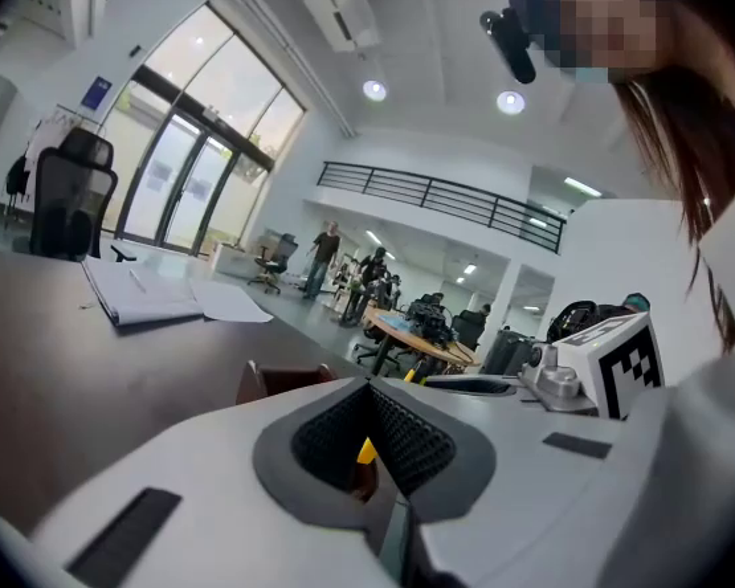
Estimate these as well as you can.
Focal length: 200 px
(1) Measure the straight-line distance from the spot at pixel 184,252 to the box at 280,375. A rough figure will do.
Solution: ~14 ft
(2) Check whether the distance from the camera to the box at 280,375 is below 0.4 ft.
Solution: No
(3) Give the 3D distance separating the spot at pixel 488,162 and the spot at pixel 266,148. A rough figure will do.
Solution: ~15 ft
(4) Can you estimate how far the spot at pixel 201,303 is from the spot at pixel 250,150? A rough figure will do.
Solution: ~14 ft
